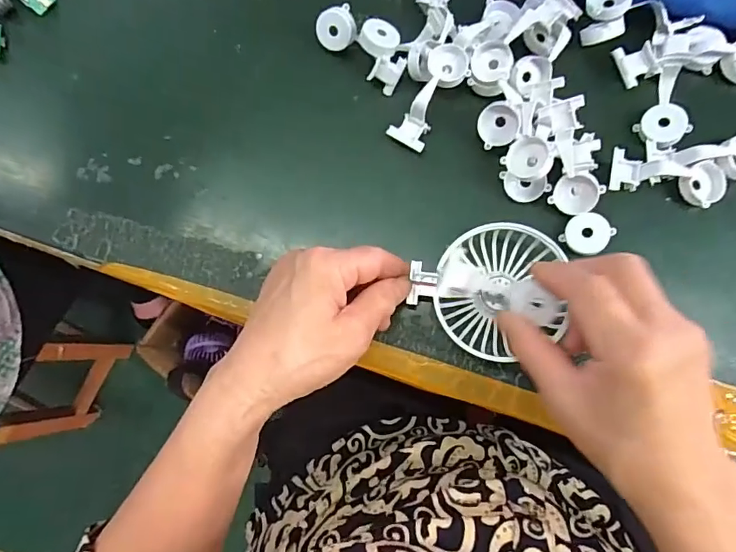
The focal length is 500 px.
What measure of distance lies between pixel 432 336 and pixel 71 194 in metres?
0.302

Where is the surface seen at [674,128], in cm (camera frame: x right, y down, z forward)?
(20.8, -10.0, 33.6)

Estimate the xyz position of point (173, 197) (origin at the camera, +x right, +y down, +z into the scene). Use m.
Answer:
(-0.150, -0.061, 0.383)

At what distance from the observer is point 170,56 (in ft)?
1.296

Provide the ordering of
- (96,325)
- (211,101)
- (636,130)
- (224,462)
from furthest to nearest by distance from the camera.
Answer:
(96,325) > (211,101) > (636,130) > (224,462)

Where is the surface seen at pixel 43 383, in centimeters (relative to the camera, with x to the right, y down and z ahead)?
(-63.1, 20.8, 96.6)

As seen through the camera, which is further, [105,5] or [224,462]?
[105,5]

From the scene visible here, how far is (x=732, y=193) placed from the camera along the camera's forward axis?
335 millimetres

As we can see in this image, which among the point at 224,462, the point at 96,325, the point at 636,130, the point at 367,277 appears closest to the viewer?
the point at 224,462

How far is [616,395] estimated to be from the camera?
9.29 inches

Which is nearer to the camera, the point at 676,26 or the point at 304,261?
the point at 304,261

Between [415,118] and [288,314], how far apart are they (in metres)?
0.175

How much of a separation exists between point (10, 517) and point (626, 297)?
125.4 centimetres

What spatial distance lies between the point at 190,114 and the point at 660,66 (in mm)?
339

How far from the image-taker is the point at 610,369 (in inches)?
9.36

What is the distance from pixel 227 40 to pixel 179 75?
0.048 meters

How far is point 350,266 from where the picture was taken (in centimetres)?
29.7

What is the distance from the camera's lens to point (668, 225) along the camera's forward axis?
352mm

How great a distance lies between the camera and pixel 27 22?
41.5 cm

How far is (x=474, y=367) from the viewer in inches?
13.65

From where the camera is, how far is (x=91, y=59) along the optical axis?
40.1 centimetres

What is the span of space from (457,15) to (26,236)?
0.378m
